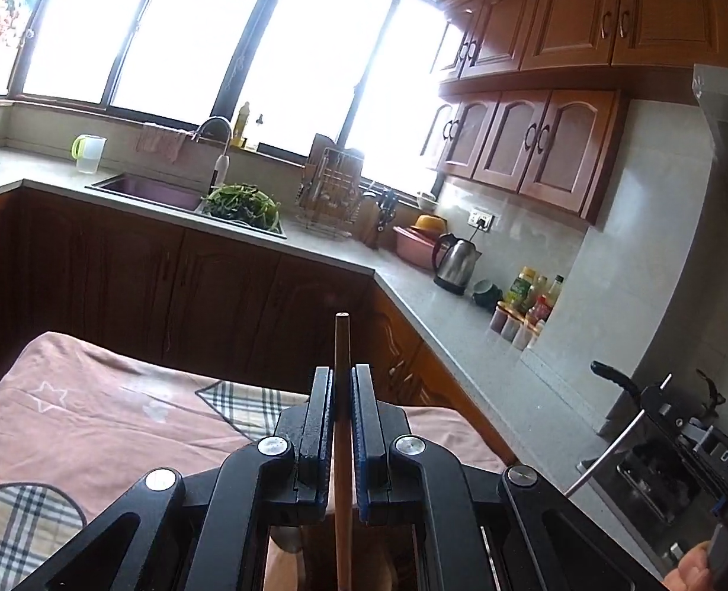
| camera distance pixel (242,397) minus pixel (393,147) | -1436mm |
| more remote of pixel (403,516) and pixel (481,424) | Pixel (481,424) |
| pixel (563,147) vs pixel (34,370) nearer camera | Pixel (34,370) |
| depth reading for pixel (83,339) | 1147mm |
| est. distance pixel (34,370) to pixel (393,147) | 1986mm |
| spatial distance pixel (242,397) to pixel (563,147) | 1125mm |
